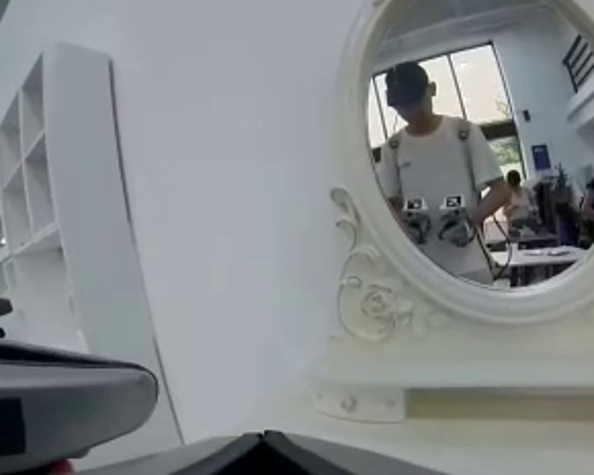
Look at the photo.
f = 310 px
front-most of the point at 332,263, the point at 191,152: point at 332,263
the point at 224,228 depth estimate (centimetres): 76.7
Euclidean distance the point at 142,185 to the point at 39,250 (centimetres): 74.8
